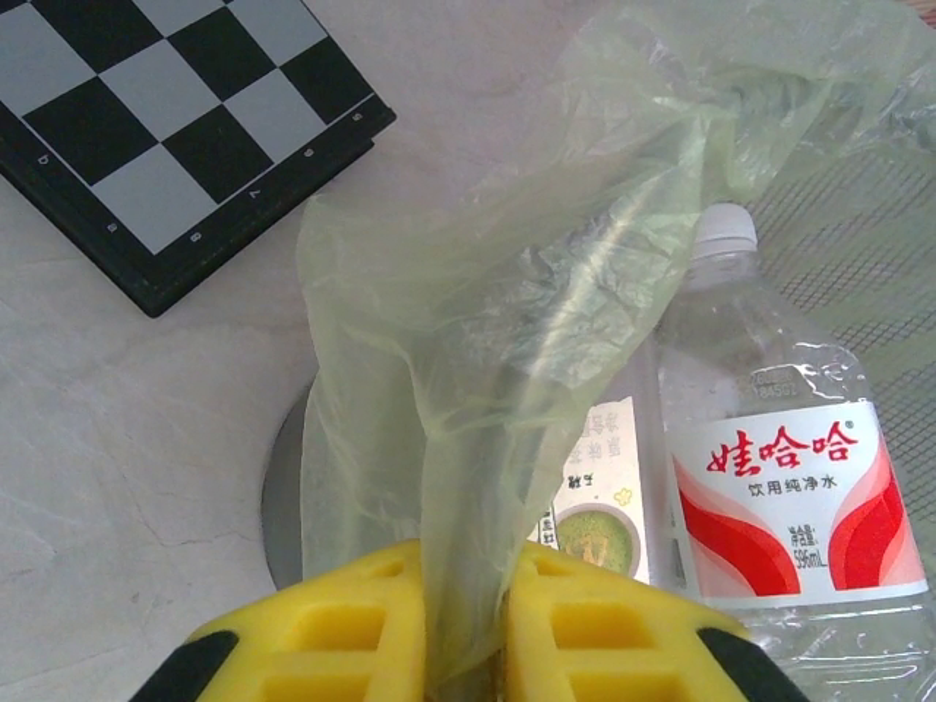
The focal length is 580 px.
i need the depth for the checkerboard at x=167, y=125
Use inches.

11.3 inches

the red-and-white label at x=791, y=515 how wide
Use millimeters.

56 millimeters

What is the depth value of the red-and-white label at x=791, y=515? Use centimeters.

14.5 centimeters

